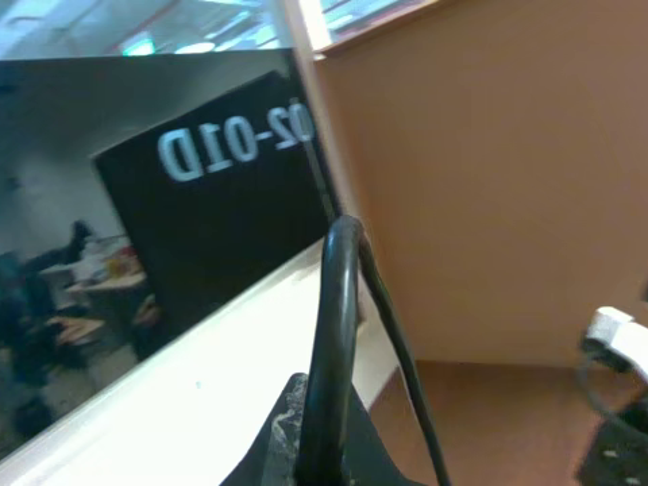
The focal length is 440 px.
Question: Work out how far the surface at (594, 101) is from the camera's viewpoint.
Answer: around 0.732 metres

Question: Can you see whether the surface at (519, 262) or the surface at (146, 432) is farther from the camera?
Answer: the surface at (519, 262)

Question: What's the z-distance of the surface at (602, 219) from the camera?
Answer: around 0.795 metres

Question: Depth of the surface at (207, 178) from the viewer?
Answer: around 0.769 metres

